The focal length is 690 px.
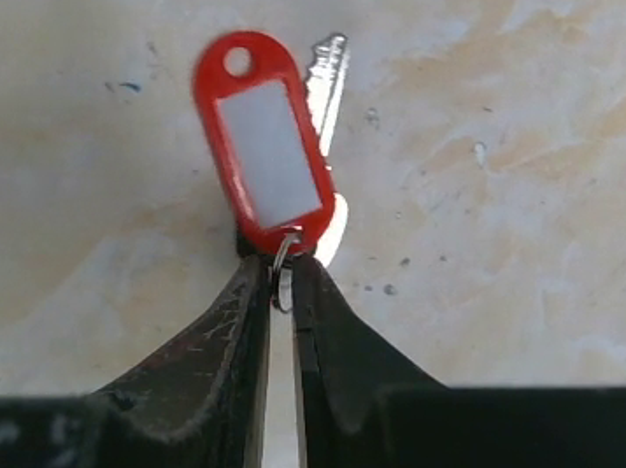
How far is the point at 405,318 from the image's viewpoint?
17.2 centimetres

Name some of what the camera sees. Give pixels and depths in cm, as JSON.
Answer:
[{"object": "single red-tagged key", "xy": [263, 156], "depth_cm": 14.5}]

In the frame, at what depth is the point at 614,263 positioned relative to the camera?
0.19m

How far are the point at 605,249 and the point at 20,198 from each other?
0.15 m

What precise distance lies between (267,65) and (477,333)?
0.09 meters

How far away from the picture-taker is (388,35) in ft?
0.49

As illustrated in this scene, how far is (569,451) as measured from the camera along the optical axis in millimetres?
34

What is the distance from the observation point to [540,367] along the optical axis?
192mm

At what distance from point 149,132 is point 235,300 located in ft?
0.15

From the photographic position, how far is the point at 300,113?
145 millimetres

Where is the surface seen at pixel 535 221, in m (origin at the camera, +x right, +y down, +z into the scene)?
(0.057, -0.003, 0.177)

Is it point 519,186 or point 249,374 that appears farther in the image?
point 519,186

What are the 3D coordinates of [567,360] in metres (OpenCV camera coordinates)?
(0.070, 0.035, 0.195)

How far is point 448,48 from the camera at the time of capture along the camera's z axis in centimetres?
15.4

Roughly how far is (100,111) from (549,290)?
12.3cm

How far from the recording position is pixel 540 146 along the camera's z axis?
170mm

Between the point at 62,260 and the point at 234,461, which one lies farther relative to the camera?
the point at 62,260
